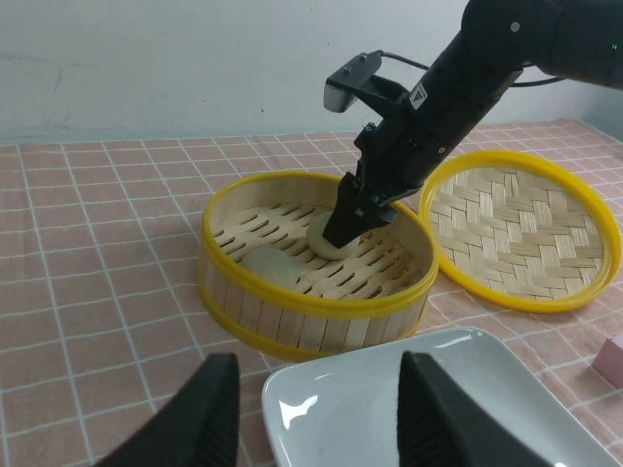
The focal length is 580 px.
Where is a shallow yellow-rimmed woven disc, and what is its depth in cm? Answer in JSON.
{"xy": [524, 227], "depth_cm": 68.8}
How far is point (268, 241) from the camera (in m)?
0.58
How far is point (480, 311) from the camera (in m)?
0.59
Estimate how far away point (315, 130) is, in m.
0.89
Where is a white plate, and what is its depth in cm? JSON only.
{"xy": [328, 397], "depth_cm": 44.9}
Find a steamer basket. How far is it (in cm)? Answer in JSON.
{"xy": [352, 309], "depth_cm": 45.6}
